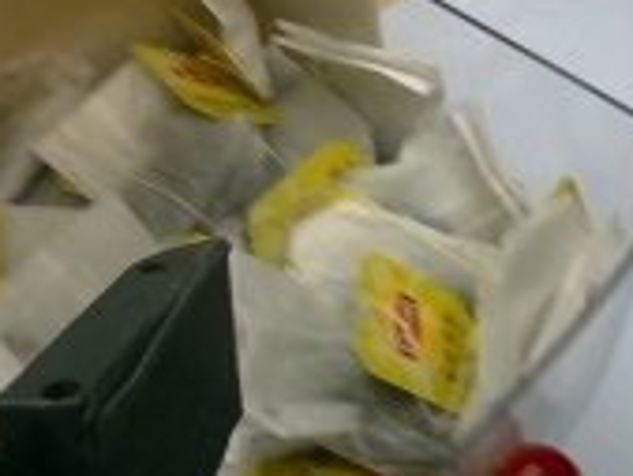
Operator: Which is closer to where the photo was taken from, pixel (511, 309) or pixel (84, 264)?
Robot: pixel (511, 309)
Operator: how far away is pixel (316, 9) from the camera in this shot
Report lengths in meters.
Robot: approx. 0.202 m
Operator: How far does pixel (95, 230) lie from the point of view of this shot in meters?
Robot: approx. 0.173 m
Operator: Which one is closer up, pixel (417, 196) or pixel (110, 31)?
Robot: pixel (417, 196)
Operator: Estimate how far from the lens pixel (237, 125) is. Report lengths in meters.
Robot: approx. 0.189 m
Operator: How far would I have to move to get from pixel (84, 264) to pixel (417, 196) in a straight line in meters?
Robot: approx. 0.069 m
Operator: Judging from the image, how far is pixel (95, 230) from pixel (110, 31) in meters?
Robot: approx. 0.068 m
